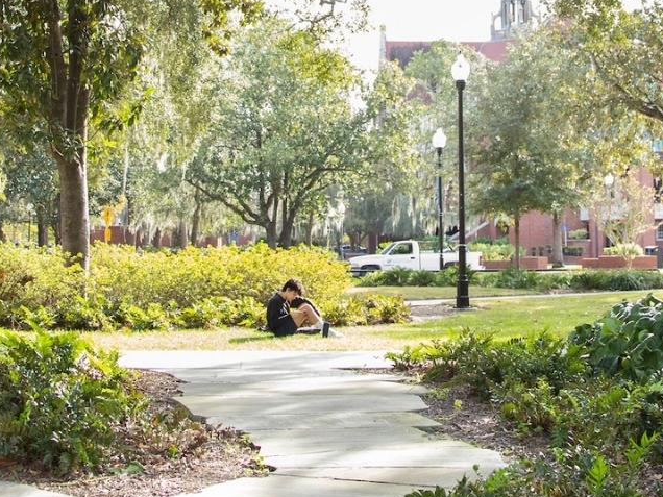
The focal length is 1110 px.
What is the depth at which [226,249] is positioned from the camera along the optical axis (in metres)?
19.3

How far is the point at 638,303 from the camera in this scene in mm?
8977

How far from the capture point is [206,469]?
5.87 metres

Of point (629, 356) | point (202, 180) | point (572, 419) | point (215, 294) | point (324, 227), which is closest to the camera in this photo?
point (572, 419)

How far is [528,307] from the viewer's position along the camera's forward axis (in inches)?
774

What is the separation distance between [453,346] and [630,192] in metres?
40.9

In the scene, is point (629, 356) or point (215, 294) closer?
point (629, 356)

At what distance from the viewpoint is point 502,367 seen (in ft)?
27.1

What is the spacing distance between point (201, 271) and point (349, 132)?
957 inches

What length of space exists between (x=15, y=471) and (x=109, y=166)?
1526 inches

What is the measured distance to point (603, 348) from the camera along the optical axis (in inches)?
320

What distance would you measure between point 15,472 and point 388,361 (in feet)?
17.4

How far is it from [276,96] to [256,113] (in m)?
1.03

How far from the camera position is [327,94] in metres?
40.5

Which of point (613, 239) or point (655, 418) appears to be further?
point (613, 239)

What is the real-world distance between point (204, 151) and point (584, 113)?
642 inches

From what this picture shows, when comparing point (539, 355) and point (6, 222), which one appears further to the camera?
point (6, 222)

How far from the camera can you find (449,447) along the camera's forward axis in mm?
6153

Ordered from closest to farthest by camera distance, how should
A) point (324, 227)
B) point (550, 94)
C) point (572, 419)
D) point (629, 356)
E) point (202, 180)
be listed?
point (572, 419), point (629, 356), point (550, 94), point (202, 180), point (324, 227)

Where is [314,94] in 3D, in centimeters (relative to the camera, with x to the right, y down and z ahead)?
(-60, -562, 4084)

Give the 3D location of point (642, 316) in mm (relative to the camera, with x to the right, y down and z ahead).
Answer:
(2336, 509, 8208)

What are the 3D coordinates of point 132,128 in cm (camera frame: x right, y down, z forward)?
(-384, -231, 2180)

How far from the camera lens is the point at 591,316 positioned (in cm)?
1679
